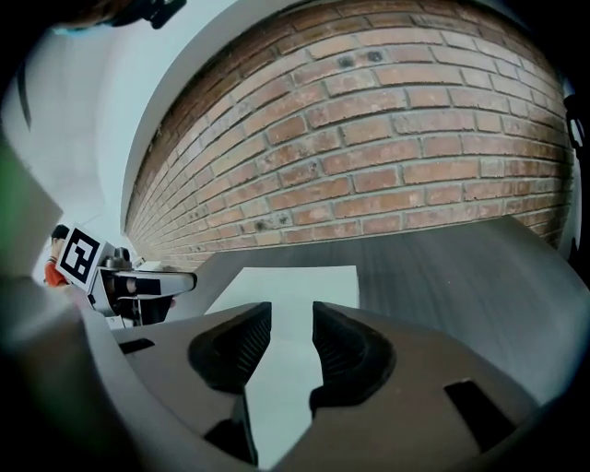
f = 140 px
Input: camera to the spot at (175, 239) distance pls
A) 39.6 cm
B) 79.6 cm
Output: B
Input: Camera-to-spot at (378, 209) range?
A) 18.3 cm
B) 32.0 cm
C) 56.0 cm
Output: B
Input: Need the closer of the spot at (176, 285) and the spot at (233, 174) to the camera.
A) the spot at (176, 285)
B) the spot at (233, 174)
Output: A
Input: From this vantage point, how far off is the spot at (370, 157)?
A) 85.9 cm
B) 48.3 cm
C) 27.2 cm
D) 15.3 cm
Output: C
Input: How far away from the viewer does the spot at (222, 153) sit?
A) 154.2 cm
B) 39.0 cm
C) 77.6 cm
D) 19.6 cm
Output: B
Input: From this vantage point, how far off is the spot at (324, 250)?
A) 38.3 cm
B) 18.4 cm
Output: A
